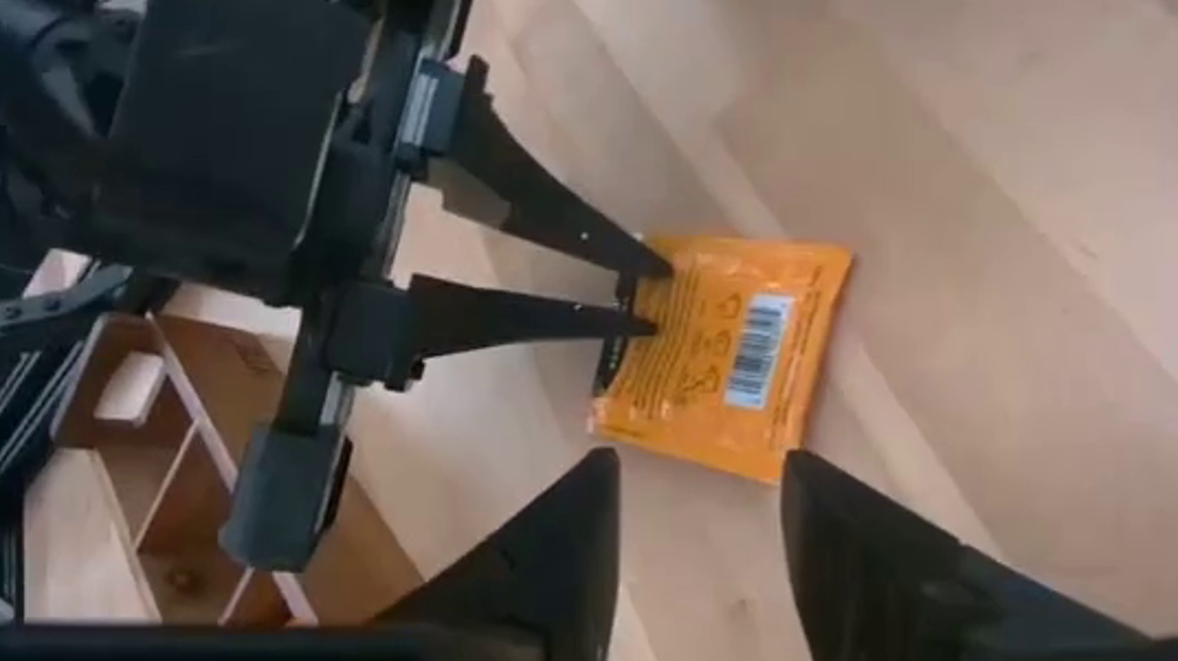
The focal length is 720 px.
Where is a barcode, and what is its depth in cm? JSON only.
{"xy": [768, 310], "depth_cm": 19.2}
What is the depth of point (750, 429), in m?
0.189
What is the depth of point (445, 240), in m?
0.282
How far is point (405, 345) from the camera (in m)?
0.179
